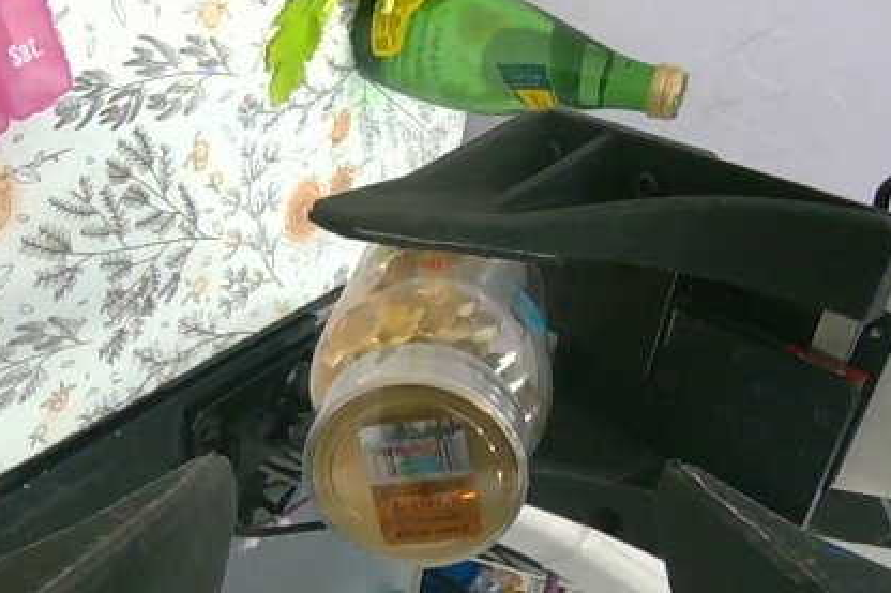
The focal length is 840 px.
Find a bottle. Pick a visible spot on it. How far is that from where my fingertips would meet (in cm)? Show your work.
Where the fingertips would meet: at (444, 479), depth ≈ 14.9 cm
Bottle: at (461, 48), depth ≈ 45.9 cm
Forward = object depth − fingertip depth = 45.9 − 14.9 = 31.0 cm
Right of the fingertips ≈ 0.6 cm
Down from the fingertips ≈ -19.9 cm
Straight-line distance = √(forward² + right² + down²) = √(31.0² + 0.6² + (-19.9)²) = 36.8 cm
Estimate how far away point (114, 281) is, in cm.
36.8
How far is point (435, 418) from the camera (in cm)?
14.2
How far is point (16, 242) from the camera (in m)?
0.313
